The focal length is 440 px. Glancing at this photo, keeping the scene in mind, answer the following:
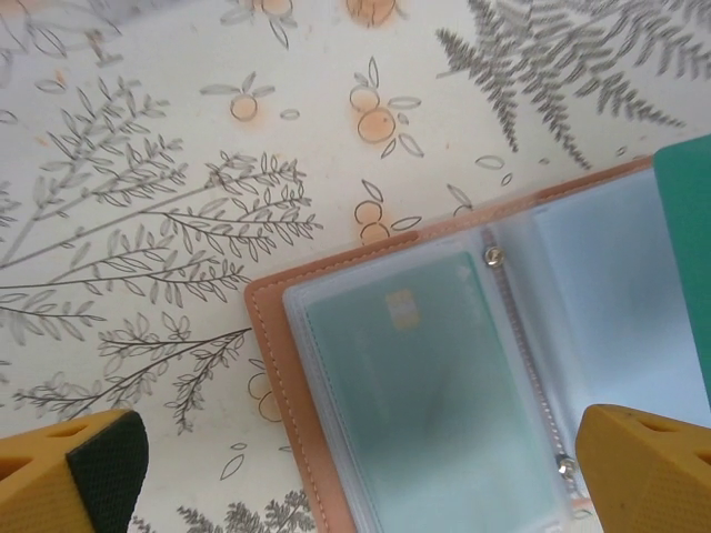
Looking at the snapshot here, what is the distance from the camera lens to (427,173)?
0.481 ft

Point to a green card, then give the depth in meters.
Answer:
[413, 372], 0.132 meters

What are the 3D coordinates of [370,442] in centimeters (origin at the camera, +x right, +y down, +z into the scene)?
(0.6, 5.2, 12.8)

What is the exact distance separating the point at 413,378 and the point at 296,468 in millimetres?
46

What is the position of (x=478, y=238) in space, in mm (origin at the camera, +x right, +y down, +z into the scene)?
(42, -9, 144)

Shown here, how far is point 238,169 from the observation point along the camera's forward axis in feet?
0.453

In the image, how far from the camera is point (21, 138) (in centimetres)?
12.9

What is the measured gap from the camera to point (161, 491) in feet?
0.422

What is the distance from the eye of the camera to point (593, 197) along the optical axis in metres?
0.151

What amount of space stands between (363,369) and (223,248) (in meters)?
0.057

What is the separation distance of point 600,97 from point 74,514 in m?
0.192

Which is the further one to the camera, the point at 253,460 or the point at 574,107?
the point at 574,107

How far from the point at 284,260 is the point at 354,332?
0.032 m

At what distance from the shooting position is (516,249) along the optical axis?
14.3 cm

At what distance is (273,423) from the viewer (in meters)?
0.134

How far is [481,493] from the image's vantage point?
133 mm

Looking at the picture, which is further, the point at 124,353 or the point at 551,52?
the point at 551,52
